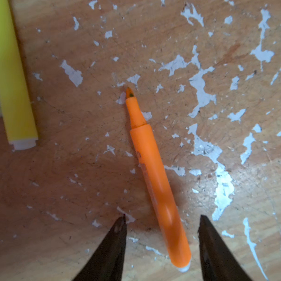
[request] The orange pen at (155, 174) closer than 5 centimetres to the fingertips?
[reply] Yep.
